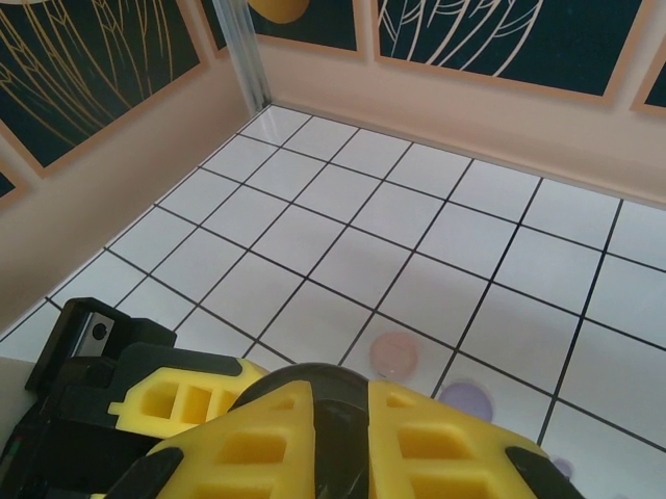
> Would you say the spot at (344, 386) or the lilac round case seen at (465, 399) is farther from the camera?
The farther one is the lilac round case seen at (465, 399).
> Relative to the camera, is the pink round case seen at (395, 355) nearer than the spot at (324, 252)?
Yes.
> Along the viewing direction, how far away is the spot at (167, 189), in centimeters?
The camera is 68.6 cm from the spot at (167, 189).
> For this image, is the spot at (457, 143) less than 200 cm away from the camera?
Yes.
